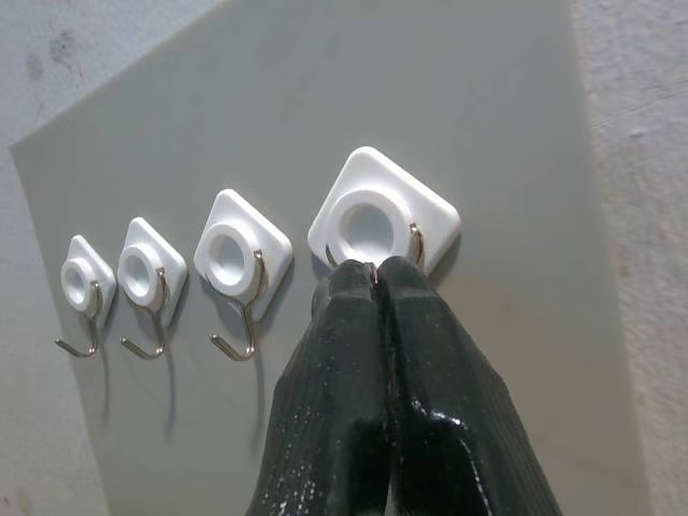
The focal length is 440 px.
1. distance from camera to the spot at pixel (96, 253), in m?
0.224 m
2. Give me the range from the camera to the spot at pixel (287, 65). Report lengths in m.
0.141 m
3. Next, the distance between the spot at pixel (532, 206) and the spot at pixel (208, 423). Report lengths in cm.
17.1 cm
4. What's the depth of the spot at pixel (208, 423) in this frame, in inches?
7.9 in
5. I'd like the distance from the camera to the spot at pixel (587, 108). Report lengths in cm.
10.1 cm
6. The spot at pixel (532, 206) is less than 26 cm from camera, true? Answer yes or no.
yes
